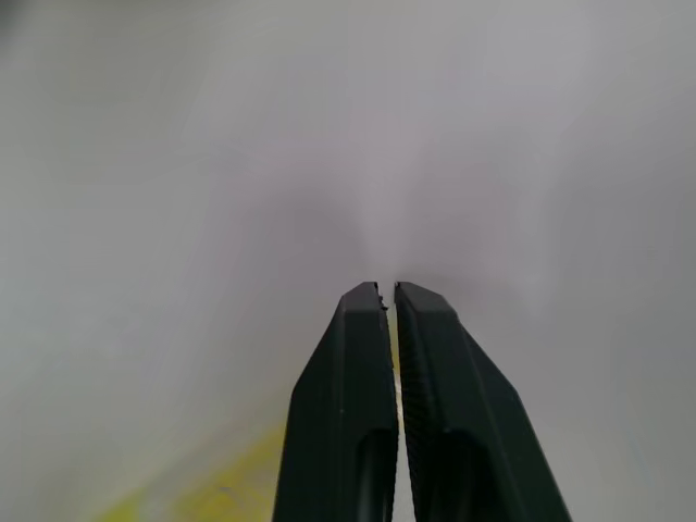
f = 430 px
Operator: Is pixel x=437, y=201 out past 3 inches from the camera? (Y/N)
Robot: Y
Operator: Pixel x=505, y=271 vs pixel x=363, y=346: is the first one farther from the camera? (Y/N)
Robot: Y
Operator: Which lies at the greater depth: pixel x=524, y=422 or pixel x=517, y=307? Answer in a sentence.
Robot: Pixel x=517, y=307 is deeper.
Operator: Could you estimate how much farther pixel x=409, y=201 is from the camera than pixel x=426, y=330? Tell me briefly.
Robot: 1.8 inches farther.
